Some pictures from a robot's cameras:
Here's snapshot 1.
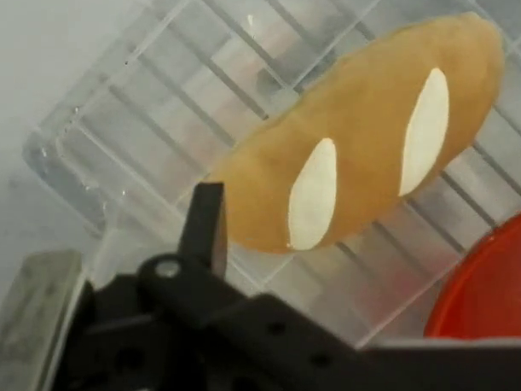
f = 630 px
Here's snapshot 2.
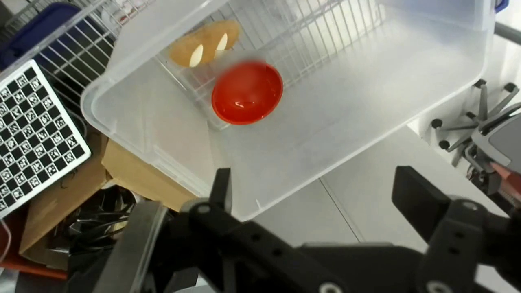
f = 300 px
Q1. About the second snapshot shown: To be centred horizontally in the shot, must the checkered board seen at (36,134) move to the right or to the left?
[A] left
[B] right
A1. B

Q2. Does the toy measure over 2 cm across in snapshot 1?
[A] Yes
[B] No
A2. A

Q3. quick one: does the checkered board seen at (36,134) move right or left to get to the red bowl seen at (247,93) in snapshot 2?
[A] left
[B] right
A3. B

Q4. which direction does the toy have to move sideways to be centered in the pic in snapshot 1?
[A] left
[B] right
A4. A

